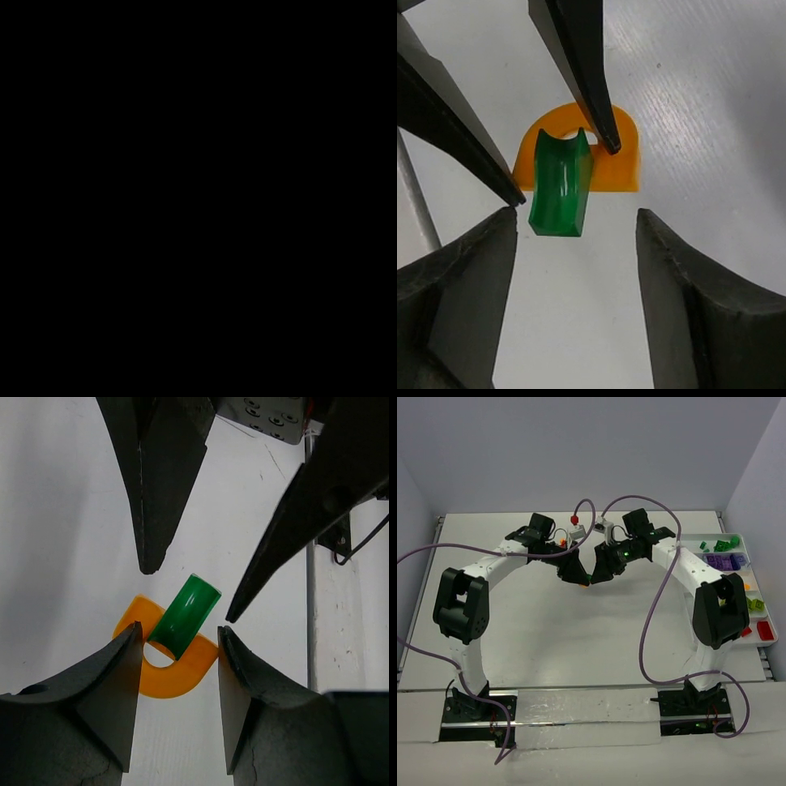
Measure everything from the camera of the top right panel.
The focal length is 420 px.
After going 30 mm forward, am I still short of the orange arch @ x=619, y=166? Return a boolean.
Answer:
False
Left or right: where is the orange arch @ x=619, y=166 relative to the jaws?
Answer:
Right
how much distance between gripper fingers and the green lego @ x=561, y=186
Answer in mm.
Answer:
About 17 mm
